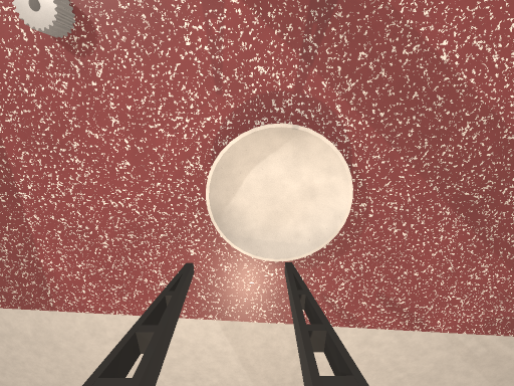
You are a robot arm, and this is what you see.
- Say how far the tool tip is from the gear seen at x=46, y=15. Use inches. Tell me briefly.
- approx 9.7in
